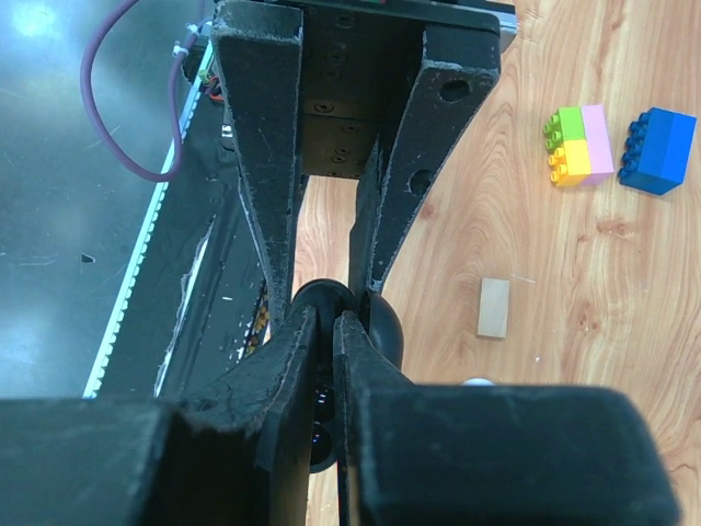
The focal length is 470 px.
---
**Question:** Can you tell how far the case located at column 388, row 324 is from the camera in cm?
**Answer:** ~15 cm.

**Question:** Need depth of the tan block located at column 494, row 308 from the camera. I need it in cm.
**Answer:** ~41 cm.

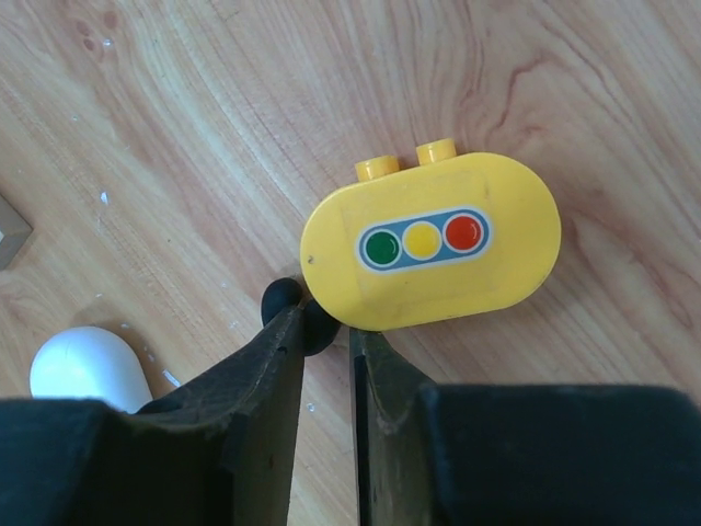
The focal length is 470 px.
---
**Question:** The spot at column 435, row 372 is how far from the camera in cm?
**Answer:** ~15 cm.

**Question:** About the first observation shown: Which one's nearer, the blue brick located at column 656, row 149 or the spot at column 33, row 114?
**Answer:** The blue brick located at column 656, row 149.

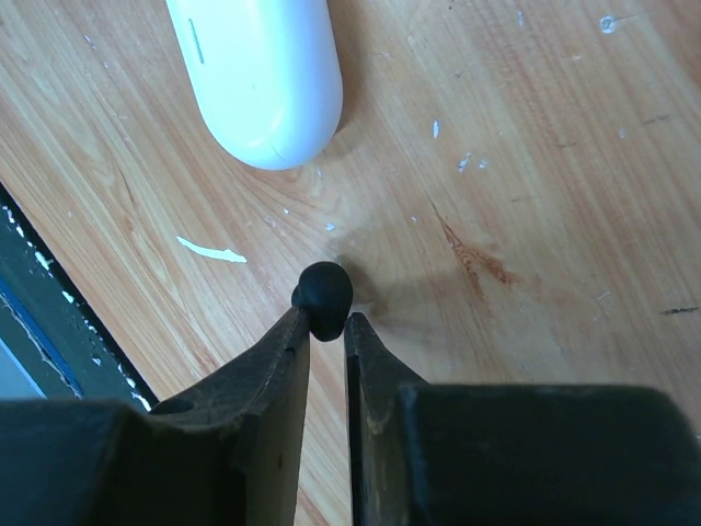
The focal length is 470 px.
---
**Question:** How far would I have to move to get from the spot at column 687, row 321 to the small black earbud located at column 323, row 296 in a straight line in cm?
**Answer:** ~9 cm.

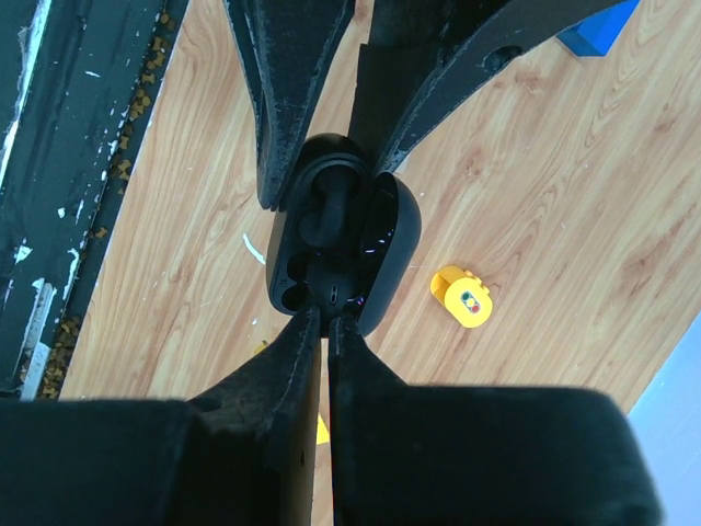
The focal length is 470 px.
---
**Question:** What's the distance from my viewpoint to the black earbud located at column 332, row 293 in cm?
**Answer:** ~14 cm.

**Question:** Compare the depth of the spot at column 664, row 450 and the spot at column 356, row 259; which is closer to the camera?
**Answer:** The spot at column 356, row 259.

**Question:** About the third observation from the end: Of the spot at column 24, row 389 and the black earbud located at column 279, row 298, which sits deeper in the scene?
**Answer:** The spot at column 24, row 389.

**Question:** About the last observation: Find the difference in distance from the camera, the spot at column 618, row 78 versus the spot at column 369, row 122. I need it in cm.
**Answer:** ~31 cm.

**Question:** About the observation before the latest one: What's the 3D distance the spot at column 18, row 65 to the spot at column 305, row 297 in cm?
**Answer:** ~15 cm.

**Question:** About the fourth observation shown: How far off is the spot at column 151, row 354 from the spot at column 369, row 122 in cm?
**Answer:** ~35 cm.

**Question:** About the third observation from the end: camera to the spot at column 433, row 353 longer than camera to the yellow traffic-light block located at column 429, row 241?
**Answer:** Yes.

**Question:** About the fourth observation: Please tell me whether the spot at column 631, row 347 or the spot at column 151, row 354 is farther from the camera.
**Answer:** The spot at column 631, row 347.

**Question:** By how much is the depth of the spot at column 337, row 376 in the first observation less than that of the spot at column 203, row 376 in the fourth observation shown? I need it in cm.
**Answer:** 34 cm.

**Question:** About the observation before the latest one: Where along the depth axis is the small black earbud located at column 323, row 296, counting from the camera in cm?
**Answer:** ~14 cm.

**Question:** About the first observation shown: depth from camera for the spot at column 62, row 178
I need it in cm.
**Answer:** ~46 cm.

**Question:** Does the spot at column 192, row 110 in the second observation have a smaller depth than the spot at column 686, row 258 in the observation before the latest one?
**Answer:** No.

